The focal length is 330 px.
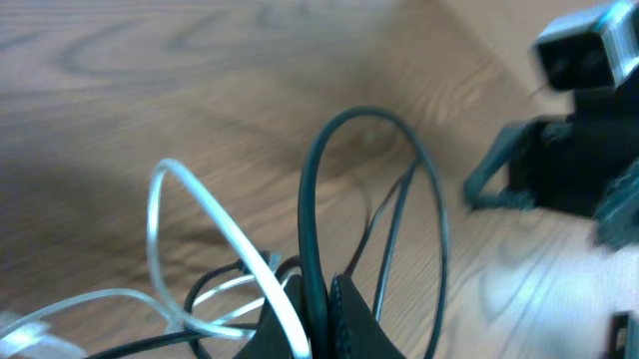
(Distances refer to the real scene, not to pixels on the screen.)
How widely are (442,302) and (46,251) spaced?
0.36 m

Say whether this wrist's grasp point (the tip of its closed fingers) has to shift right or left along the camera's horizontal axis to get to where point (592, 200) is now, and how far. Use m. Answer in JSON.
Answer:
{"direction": "right", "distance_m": 0.177}

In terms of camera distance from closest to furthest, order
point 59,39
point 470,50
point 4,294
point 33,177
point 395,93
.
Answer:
point 4,294 < point 33,177 < point 59,39 < point 395,93 < point 470,50

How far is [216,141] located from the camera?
32.4cm

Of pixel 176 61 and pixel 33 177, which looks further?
pixel 176 61

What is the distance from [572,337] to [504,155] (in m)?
0.37

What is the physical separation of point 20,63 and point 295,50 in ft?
0.95

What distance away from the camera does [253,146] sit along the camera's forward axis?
1.120ft

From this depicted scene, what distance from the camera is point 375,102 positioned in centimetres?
47.2

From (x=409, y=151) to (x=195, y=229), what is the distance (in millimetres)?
303

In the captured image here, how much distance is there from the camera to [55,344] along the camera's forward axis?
203mm

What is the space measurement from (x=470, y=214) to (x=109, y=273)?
42.1 cm

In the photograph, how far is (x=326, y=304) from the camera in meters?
0.08

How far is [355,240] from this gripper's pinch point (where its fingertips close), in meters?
0.25

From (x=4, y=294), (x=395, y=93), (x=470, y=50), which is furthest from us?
(x=470, y=50)

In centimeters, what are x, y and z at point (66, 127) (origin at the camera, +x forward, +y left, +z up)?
(26.7, 21.3, 4.4)

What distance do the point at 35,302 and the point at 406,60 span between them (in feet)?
1.89

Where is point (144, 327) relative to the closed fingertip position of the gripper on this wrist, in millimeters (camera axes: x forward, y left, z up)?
(132, 125, -71)

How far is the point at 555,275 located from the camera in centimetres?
46.9

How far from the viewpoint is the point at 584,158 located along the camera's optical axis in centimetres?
20.7

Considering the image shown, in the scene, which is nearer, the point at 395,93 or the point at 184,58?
the point at 184,58

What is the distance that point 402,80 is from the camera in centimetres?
53.6

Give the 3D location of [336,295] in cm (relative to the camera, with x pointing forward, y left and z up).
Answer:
(8.1, -0.4, -2.9)

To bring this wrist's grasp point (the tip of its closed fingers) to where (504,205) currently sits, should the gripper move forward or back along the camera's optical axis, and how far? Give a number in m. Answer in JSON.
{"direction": "forward", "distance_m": 0.122}

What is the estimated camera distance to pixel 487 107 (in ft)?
2.06

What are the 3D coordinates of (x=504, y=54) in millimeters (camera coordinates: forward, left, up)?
(754, -429, 295)

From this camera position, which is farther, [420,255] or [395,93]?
[395,93]
